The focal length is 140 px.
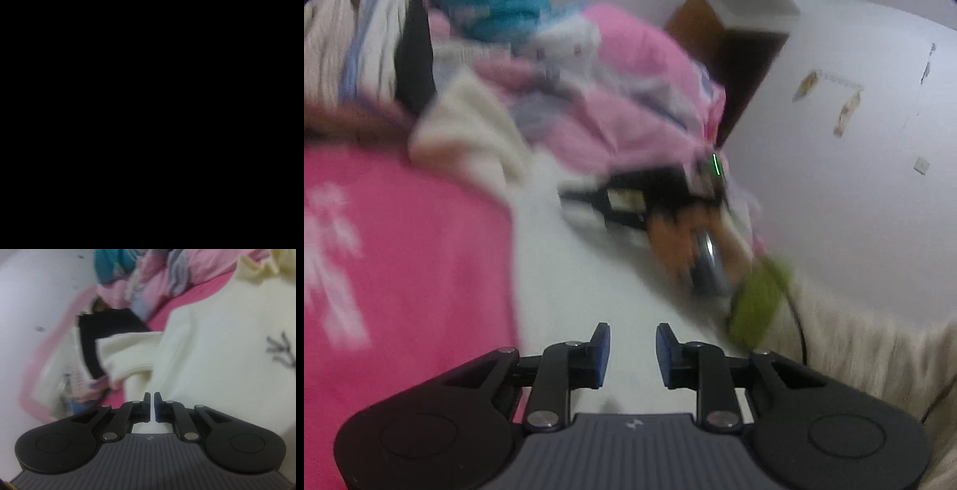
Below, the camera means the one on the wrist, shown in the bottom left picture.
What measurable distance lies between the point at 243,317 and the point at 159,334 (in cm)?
15.2

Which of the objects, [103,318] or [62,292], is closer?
[103,318]

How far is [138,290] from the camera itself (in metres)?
0.52

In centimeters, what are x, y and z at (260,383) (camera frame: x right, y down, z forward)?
(8.4, 1.4, 8.0)

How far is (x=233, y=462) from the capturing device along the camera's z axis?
36 mm

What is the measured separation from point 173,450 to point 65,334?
1.26 m

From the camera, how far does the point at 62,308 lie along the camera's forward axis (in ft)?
3.55

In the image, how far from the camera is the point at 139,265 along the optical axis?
445 millimetres

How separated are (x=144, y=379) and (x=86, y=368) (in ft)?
0.74

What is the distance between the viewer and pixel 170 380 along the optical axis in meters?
0.18

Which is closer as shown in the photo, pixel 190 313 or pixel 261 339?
pixel 261 339

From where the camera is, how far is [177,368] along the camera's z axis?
0.607ft

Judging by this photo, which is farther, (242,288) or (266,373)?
(242,288)

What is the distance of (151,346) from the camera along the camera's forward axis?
0.812 feet

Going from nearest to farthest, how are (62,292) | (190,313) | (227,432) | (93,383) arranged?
(227,432) < (190,313) < (93,383) < (62,292)

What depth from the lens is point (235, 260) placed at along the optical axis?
0.540 ft

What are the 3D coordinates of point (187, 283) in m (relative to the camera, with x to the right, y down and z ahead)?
(0.099, -0.216, 0.311)

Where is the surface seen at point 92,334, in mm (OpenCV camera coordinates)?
(-190, -96, 418)

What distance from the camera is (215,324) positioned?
0.16 meters

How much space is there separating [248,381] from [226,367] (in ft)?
0.10

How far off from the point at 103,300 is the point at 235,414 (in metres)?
0.87

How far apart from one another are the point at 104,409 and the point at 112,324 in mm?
414

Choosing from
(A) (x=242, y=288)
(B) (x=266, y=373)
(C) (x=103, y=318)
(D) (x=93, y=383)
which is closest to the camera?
(B) (x=266, y=373)
